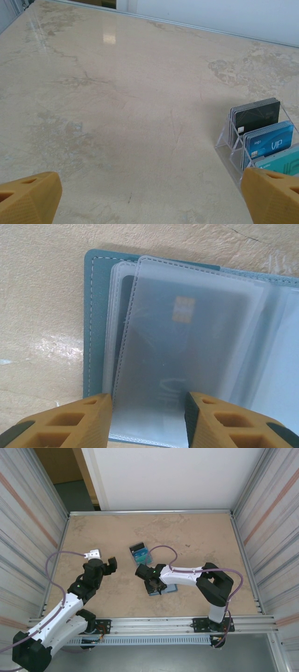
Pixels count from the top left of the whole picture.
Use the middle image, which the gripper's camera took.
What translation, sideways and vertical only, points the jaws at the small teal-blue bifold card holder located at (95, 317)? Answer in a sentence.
To line the gripper up with the small teal-blue bifold card holder located at (95, 317), it should move 1.0 inches to the left and 1.6 inches up.
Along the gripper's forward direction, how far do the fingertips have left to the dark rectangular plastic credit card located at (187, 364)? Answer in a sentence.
For the fingertips to be even with the dark rectangular plastic credit card located at (187, 364), the arm must advance 0.3 inches.
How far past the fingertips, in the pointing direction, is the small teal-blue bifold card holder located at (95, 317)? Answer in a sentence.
Measured along the approach axis, the fingertips are short of the small teal-blue bifold card holder located at (95, 317) by 0.6 inches.
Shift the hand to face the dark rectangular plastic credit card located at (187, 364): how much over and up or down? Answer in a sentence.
Before approaching the dark rectangular plastic credit card located at (187, 364), the arm must first move 0.7 inches to the right and 0.7 inches up.
